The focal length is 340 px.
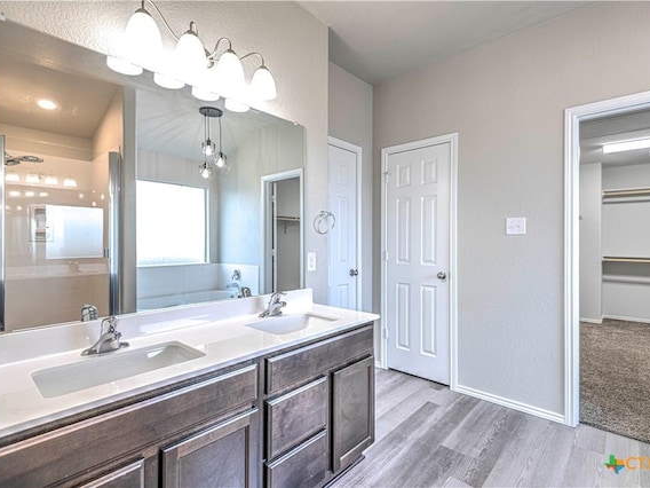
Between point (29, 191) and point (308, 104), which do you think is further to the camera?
point (308, 104)

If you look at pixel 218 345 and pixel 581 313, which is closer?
pixel 218 345

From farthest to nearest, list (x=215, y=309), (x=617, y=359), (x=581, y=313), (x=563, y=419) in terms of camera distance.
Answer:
(x=581, y=313) > (x=617, y=359) > (x=563, y=419) > (x=215, y=309)

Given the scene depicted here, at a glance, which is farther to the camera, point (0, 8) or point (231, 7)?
point (231, 7)

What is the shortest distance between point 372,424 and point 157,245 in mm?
1437

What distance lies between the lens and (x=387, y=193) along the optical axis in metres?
3.13

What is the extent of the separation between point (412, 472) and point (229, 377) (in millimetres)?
1218

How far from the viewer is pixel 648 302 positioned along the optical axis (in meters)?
4.83

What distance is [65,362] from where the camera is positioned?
1.17 meters

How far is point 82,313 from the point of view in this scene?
1.33 metres

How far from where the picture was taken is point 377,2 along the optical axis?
209 cm

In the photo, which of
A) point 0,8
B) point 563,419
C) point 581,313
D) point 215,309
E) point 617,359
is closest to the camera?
point 0,8

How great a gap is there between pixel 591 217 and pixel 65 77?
604cm

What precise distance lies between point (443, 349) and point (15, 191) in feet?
9.22

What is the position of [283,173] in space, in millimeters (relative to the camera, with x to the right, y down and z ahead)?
(-257, -438, 2100)

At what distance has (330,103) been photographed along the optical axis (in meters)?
2.83

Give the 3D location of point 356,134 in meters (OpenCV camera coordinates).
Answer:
(0.29, -1.01, 3.09)

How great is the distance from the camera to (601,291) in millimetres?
4985

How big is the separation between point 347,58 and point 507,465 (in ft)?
9.87

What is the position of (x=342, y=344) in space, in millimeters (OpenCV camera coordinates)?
(89, 490, 1648)

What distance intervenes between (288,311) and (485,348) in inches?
62.8

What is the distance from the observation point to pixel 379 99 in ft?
10.5

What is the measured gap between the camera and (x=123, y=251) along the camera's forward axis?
1448 millimetres
